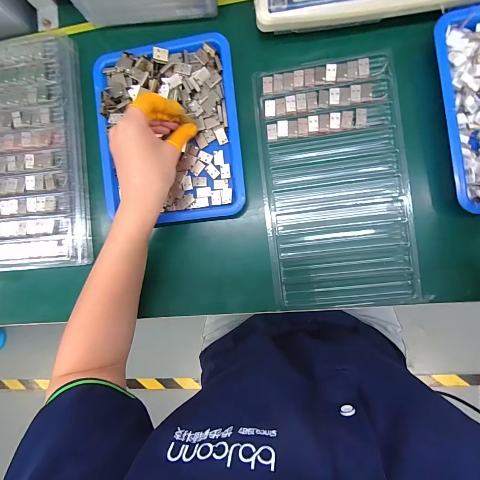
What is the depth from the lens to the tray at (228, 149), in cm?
34.1
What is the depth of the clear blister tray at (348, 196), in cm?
33.2
